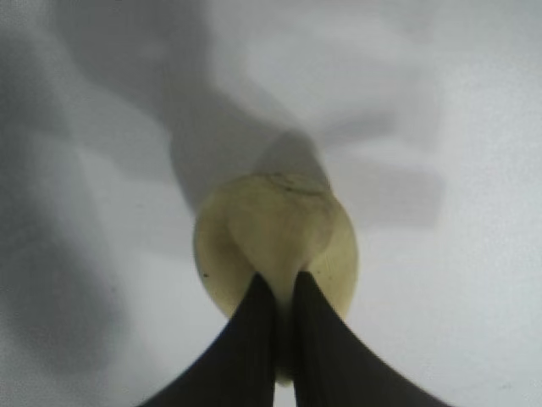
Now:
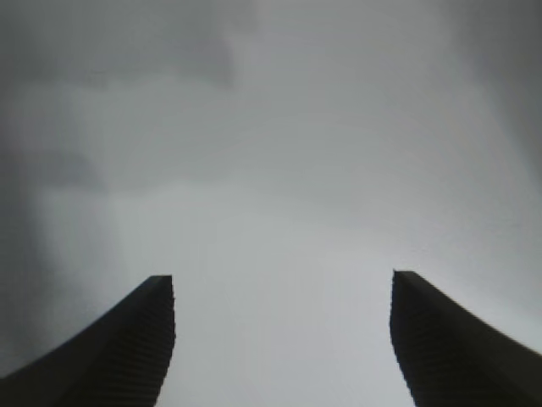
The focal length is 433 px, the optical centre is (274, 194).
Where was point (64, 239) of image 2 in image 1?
out of view
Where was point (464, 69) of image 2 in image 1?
out of view
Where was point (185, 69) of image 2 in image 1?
out of view
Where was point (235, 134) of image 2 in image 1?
out of view
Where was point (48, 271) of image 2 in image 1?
out of view
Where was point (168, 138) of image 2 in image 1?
out of view
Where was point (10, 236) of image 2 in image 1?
out of view
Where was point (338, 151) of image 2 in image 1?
out of view
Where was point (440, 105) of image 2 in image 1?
out of view
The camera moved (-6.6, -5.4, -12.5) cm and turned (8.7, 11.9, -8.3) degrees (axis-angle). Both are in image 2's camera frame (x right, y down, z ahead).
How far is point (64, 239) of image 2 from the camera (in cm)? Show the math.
In image 1: out of view, so can't triangulate
Estimated depth ≈ 28.8 cm
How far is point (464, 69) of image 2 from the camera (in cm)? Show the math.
In image 1: out of view, so can't triangulate
Estimated depth ≈ 27.5 cm
